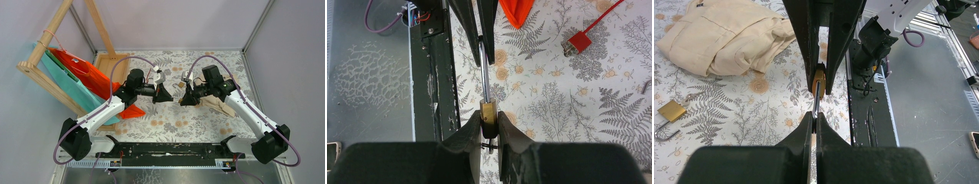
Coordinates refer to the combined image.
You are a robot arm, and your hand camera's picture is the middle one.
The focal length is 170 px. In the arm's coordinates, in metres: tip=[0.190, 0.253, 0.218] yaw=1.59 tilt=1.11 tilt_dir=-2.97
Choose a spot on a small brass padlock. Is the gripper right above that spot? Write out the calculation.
Small brass padlock: pixel (488, 117)
Spot straight below the gripper: (520, 123)
Offset right in the picture ≈ 0.009 m, after correcting for the viewing angle (in raw pixels, the point is left of the landing spot)
Offset up in the picture ≈ -0.005 m, after correcting for the viewing angle (in raw pixels, the point is above the landing spot)
Picture right, in the arm's axes = (cos(yaw), sin(yaw)) = (cos(1.59), sin(1.59)) = (-0.019, 1.000)
Picture up, in the arm's axes = (-sin(yaw), cos(yaw)) = (-1.000, -0.019)
Move = offset right × picture right + offset up × picture up = 0.009 × (-0.019, 1.000) + (-0.005) × (-1.000, -0.019) = (0.005, 0.009) m
New position = tip + move = (0.190, 0.253) + (0.005, 0.009) = (0.195, 0.262) m
Length of the move = √(0.005² + 0.009²) = 0.010 m
Lined up (within 0.02 m)? 0.010 < 0.02, so yes
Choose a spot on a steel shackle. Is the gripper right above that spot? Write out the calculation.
Steel shackle: pixel (484, 73)
Spot straight below the gripper: (520, 123)
Offset right in the picture ≈ 0.006 m, after correcting for the viewing angle (in raw pixels, the point is left of the landing spot)
Offset up in the picture ≈ 0.028 m
Picture right, in the arm's axes = (cos(yaw), sin(yaw)) = (cos(1.59), sin(1.59)) = (-0.019, 1.000)
Picture up, in the arm's axes = (-sin(yaw), cos(yaw)) = (-1.000, -0.019)
Move = offset right × picture right + offset up × picture up = 0.006 × (-0.019, 1.000) + 0.028 × (-1.000, -0.019) = (-0.028, 0.005) m
New position = tip + move = (0.190, 0.253) + (-0.028, 0.005) = (0.162, 0.258) m
Length of the move = √((-0.028)² + 0.005²) = 0.028 m
Lined up (within 0.02 m)? 0.028 ≥ 0.02, so no
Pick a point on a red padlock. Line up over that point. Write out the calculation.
Red padlock: pixel (578, 41)
Spot straight below the gripper: (520, 123)
Offset right in the picture ≈ 0.123 m
Offset up in the picture ≈ 0.153 m
Picture right, in the arm's axes = (cos(yaw), sin(yaw)) = (cos(1.59), sin(1.59)) = (-0.019, 1.000)
Picture up, in the arm's axes = (-sin(yaw), cos(yaw)) = (-1.000, -0.019)
Move = offset right × picture right + offset up × picture up = 0.123 × (-0.019, 1.000) + 0.153 × (-1.000, -0.019) = (-0.155, 0.120) m
New position = tip + move = (0.190, 0.253) + (-0.155, 0.120) = (0.035, 0.373) m
Length of the move = √((-0.155)² + 0.120²) = 0.196 m
Lined up before the move (within 0.02 m)? 0.196 ≥ 0.02, so no
